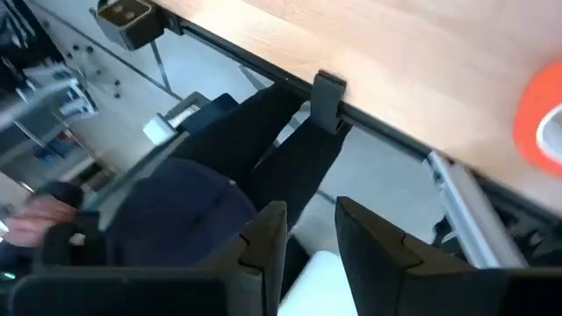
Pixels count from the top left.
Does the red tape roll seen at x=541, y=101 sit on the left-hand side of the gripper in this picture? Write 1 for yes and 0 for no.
0
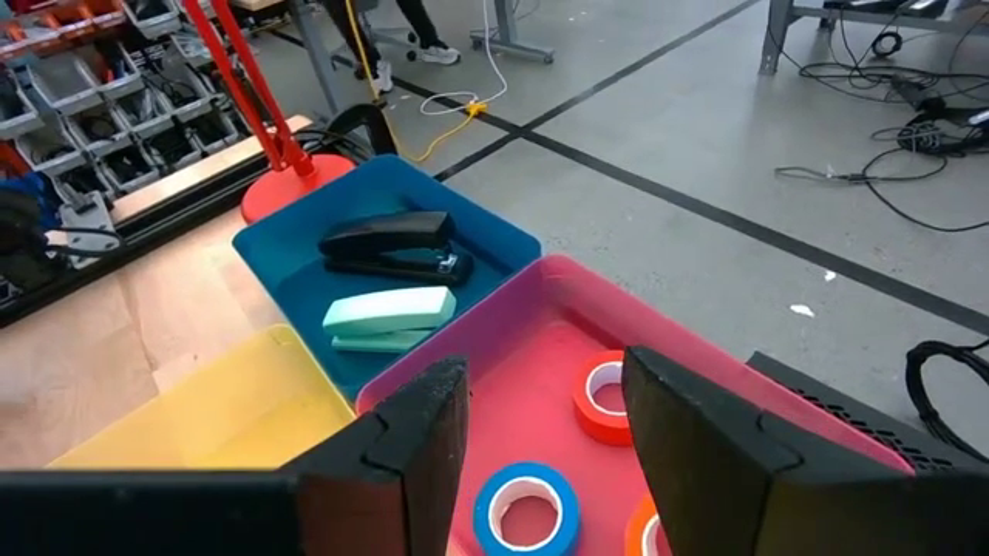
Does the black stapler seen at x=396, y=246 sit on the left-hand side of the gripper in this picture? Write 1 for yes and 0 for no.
1
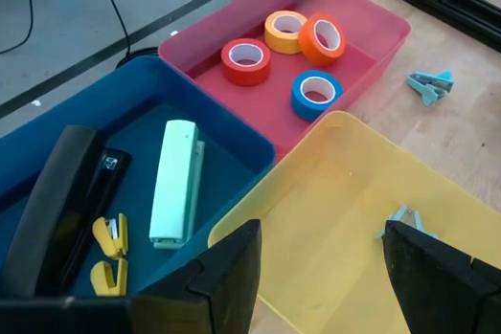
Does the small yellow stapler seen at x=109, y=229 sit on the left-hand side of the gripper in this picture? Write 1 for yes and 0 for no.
1
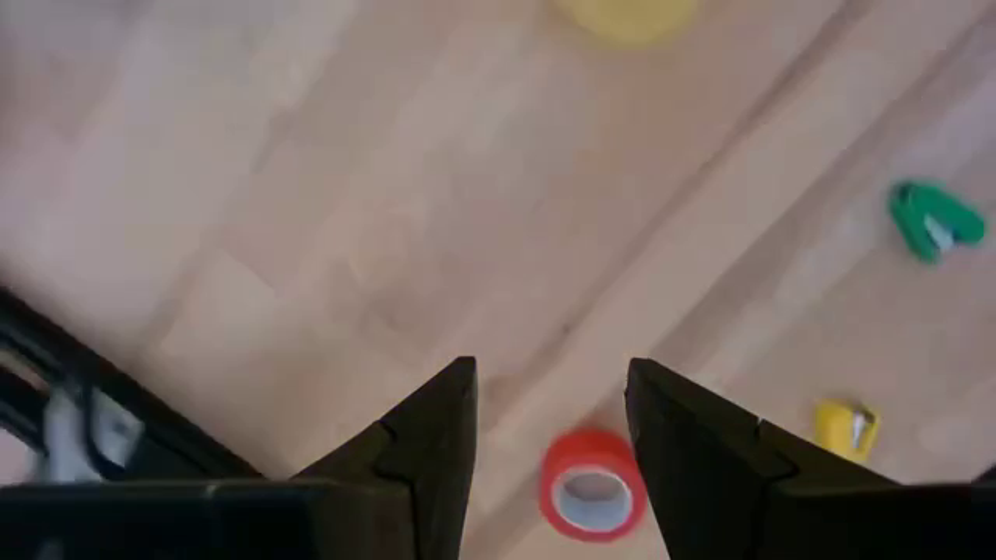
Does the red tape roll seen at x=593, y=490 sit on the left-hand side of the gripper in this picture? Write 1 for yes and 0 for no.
0
